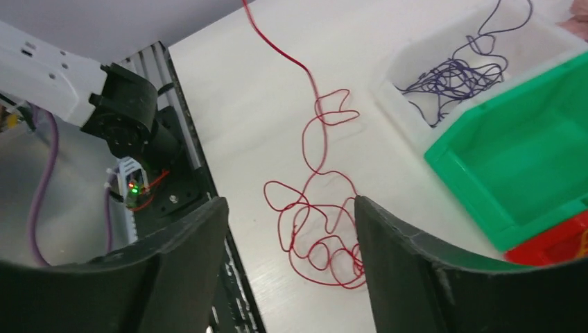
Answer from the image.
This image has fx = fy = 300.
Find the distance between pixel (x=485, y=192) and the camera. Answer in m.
It's about 0.282 meters away.

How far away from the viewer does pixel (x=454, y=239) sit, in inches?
Roughly 12.2 inches from the viewpoint.

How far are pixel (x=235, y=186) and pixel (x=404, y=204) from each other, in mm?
Straight line: 218 millimeters.

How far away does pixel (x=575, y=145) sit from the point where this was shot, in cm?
Looks like 32.1 centimeters.

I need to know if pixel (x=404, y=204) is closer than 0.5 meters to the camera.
yes

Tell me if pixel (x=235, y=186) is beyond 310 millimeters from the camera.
yes

